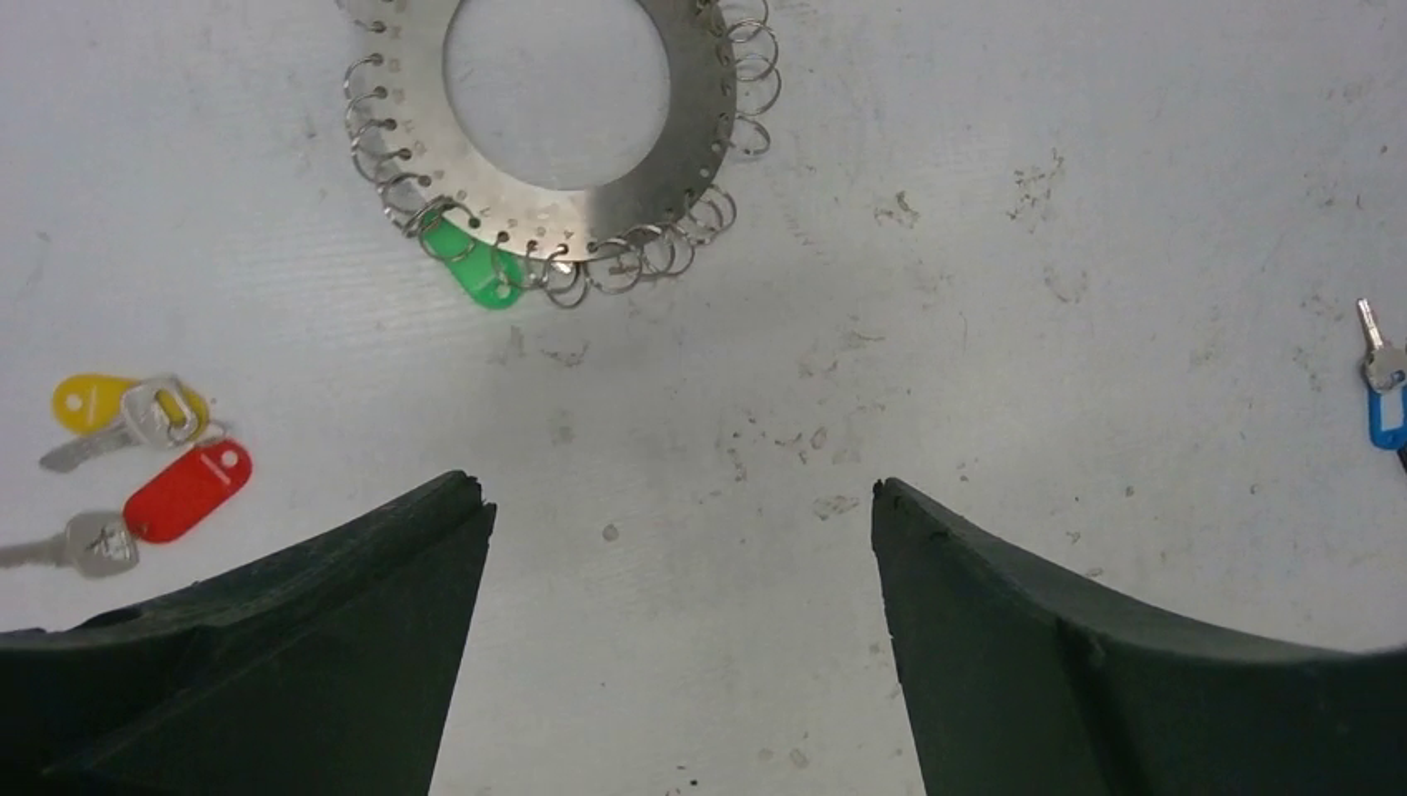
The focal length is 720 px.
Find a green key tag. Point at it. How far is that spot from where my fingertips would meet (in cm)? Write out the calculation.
Where the fingertips would meet: at (674, 488), depth ~ 14.9 cm
Green key tag: at (490, 291), depth ~ 28.0 cm
Forward = object depth - fingertip depth = 28.0 - 14.9 = 13.1 cm
Right of the fingertips ~ -7.7 cm
Down from the fingertips ~ -6.2 cm
Straight-line distance = sqrt(forward**2 + right**2 + down**2) = sqrt(13.1**2 + (-7.7)**2 + (-6.2)**2) = 16.4 cm
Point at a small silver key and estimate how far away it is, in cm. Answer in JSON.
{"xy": [95, 546], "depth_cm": 26.4}
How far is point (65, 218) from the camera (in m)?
0.25
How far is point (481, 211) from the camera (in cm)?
27.5
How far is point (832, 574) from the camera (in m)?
0.33
